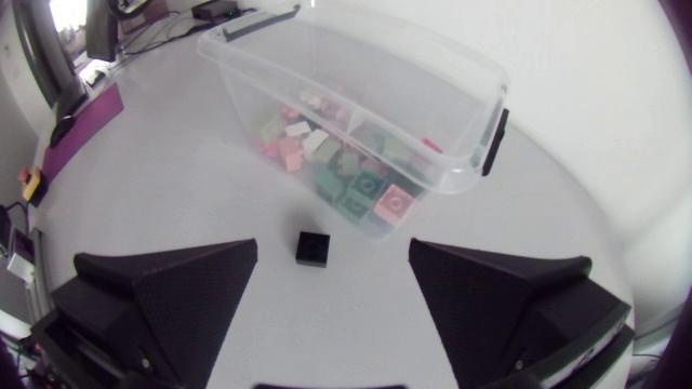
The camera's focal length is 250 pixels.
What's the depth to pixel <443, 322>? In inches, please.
about 3 in
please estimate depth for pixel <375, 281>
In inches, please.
about 10 in
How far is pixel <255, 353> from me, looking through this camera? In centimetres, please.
about 19 cm
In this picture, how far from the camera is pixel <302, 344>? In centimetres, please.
about 20 cm
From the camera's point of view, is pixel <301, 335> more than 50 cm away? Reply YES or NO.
NO
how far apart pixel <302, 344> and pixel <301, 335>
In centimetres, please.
about 1 cm
